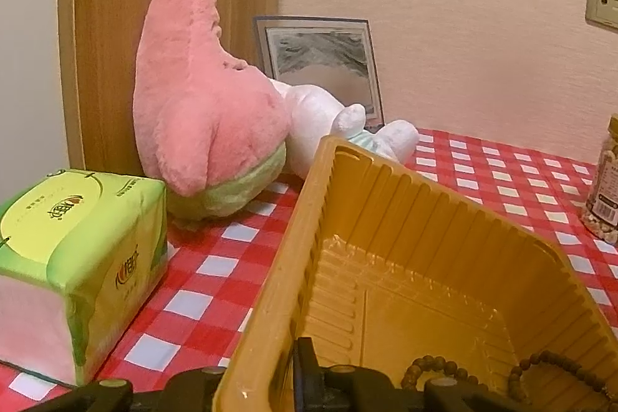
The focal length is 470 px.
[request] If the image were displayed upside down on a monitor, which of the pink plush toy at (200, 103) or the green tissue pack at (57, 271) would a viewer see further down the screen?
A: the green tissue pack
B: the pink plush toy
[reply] B
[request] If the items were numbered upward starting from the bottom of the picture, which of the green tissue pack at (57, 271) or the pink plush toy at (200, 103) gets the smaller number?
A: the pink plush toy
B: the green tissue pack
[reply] B
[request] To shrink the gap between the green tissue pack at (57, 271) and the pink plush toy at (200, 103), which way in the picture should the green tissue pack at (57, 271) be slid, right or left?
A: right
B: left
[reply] A
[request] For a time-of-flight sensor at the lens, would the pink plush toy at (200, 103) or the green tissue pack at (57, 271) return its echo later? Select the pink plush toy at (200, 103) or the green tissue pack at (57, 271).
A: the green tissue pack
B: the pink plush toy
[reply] B
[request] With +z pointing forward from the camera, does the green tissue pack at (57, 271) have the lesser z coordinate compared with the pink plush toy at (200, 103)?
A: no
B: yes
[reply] B
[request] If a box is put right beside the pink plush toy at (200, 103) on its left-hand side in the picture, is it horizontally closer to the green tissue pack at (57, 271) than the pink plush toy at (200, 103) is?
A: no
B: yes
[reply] B
